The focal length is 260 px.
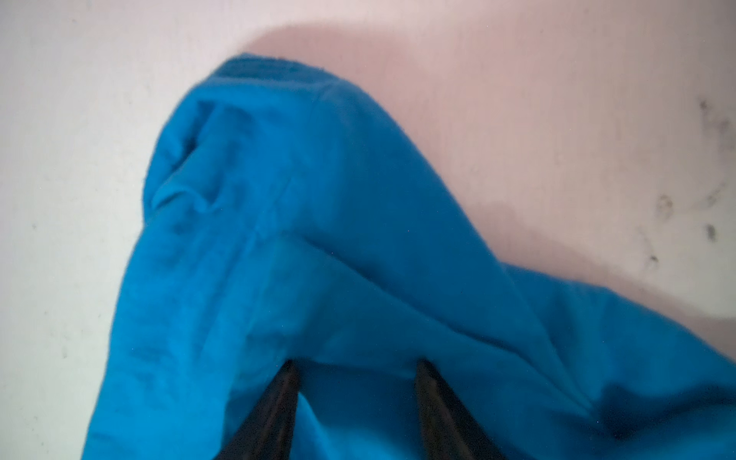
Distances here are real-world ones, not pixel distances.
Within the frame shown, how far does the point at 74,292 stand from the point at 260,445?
13.7 centimetres

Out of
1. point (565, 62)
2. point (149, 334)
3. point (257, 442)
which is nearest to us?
point (257, 442)

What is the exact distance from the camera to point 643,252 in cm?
8.2

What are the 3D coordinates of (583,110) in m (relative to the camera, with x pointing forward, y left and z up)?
(0.082, -0.073, 0.035)

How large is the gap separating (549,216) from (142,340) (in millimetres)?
157

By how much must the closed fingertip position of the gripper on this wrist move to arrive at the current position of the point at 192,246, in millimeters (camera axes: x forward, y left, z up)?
(2, 60, 44)

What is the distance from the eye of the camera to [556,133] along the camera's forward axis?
84 millimetres

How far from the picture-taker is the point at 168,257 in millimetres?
97

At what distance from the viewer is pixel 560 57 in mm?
81

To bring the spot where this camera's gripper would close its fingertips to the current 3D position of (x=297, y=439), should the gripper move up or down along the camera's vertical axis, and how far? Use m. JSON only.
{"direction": "down", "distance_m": 0.019}

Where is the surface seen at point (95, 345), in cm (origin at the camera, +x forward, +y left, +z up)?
(12.9, 13.0, -5.5)

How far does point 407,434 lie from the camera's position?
85 millimetres

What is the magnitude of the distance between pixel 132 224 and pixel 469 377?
15.0cm

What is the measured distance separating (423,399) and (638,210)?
0.089 meters

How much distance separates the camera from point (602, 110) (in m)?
0.081

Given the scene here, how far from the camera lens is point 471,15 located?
0.085 m

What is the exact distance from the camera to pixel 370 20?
90mm

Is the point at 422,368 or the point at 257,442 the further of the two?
the point at 422,368

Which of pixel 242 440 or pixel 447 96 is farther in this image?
pixel 447 96

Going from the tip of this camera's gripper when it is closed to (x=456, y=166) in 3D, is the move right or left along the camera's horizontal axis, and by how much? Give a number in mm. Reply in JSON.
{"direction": "right", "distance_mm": 37}

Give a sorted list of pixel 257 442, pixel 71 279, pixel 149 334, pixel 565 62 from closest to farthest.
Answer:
pixel 257 442
pixel 565 62
pixel 149 334
pixel 71 279

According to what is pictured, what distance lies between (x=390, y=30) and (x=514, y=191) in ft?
0.222

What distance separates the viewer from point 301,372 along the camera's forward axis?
3.55 inches

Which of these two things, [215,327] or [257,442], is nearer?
[257,442]

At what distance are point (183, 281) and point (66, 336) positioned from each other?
9.6 centimetres

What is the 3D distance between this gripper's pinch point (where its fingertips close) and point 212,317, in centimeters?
5.6

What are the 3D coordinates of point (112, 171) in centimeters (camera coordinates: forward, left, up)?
(11.6, 10.9, 2.4)
